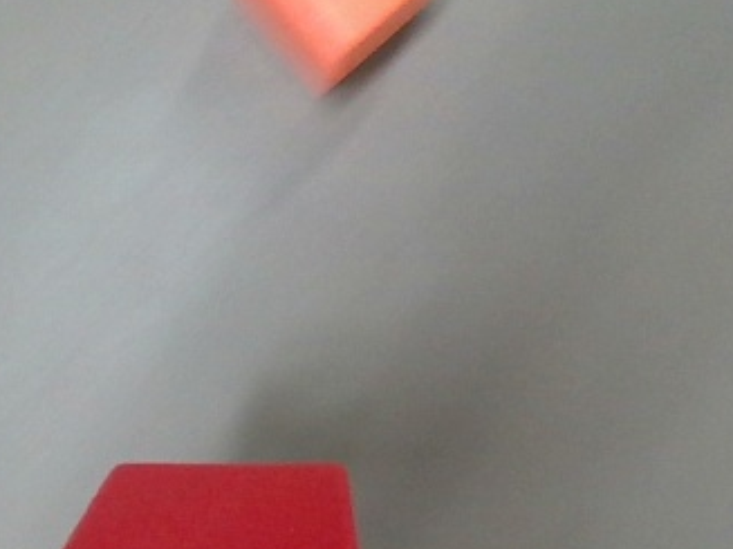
Input: What is the distance between the camera and the point at (312, 278)? Report lengths in m. A rough figure will do. Reply in plain English.
Output: It's roughly 0.32 m from the lens.
Input: In this image, is the point at (471, 308) over 0.2 m away from the camera? Yes or no?
Output: Yes
Input: Tell me the distance between the point at (639, 464) and the point at (471, 308). Report lengths in m. A rough figure will do. Reply in plain English.
Output: Straight line: 0.09 m.
Input: distance from camera to the point at (274, 122)? Report lengths in m. A rough figure will do. Reply in plain English.
Output: 0.31 m from the camera.
Input: Judging from the image, how far is the point at (691, 14) from the point at (274, 122)? Report lengths in m. A rough figure will do. Reply in plain English.
Output: approx 0.16 m
Input: So which is further, the point at (639, 464) or the point at (142, 527)? Reply in plain English.
Output: Farther: the point at (639, 464)
Input: Looking at this photo, what's the depth of the point at (474, 402)? Report lengths in m. A rough figure will do. Reply in plain English.
Output: The depth is 0.32 m.
